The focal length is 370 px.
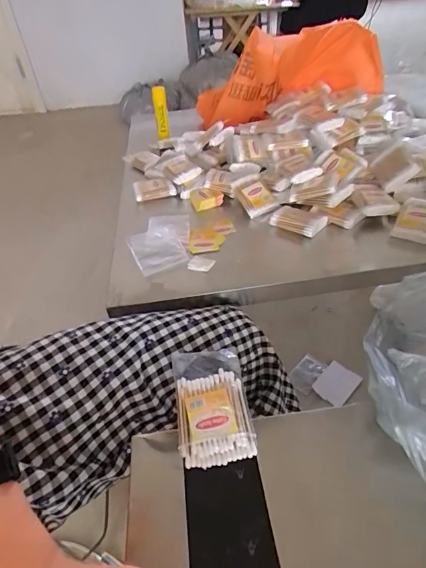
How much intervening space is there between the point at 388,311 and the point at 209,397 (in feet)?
0.70

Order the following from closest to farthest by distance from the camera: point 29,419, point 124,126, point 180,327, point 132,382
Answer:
point 29,419 < point 132,382 < point 180,327 < point 124,126

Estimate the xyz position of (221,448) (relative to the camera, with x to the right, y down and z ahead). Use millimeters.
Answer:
(7, 134, 305)

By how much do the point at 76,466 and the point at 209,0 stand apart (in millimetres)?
2598

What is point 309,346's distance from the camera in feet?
3.24

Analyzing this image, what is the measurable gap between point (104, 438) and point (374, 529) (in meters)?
0.58

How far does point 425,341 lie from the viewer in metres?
0.36

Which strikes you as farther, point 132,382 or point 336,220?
point 336,220

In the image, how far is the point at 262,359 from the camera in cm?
45.1

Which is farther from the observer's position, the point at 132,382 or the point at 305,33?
the point at 305,33

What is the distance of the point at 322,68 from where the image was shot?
0.73m

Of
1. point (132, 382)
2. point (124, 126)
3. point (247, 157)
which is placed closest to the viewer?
point (132, 382)

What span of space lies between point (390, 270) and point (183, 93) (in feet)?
7.22

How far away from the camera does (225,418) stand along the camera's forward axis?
0.32m

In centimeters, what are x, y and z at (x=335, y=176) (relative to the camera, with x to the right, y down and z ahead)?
(19.8, -17.4, 60.5)

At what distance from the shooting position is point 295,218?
57.7 centimetres

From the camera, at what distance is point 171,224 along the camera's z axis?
61.6 centimetres

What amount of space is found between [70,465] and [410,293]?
14.93 inches

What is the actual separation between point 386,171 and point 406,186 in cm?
4.0

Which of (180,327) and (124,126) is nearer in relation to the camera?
(180,327)

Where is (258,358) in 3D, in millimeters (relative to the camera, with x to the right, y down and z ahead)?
(54, 89, 446)

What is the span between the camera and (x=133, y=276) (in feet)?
1.69

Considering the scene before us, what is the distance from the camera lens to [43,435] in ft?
1.07
